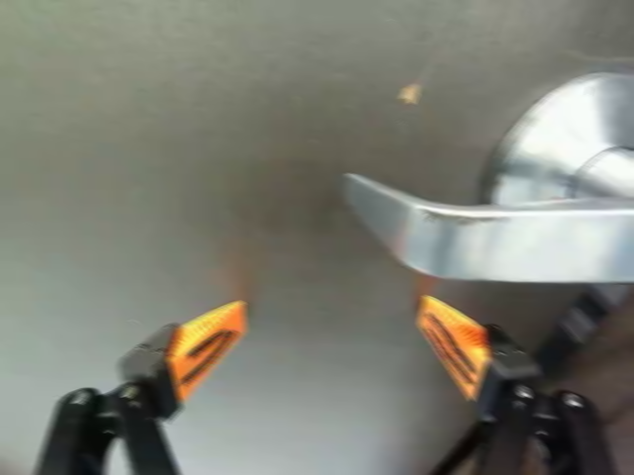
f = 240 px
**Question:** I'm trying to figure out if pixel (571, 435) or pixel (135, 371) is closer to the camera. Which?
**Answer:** pixel (571, 435)

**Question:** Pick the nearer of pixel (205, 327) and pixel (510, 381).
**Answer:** pixel (510, 381)

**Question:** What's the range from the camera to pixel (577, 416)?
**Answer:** 88 mm

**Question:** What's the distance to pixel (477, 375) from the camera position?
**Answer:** 113 mm

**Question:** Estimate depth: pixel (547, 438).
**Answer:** 91 mm

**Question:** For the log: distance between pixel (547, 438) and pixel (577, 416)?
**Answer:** 15 mm

